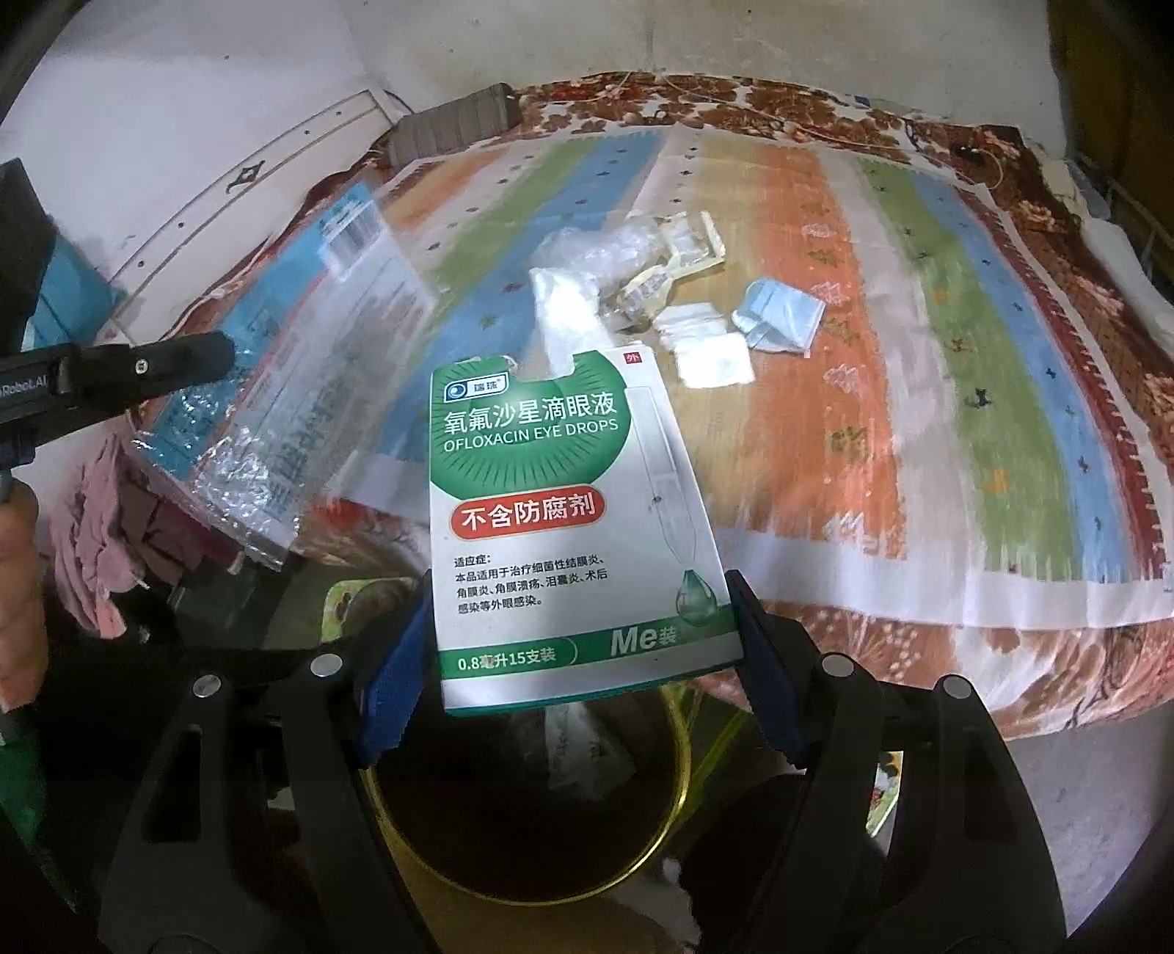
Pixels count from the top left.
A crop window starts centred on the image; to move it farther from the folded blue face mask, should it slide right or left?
left
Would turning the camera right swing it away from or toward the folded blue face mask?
toward
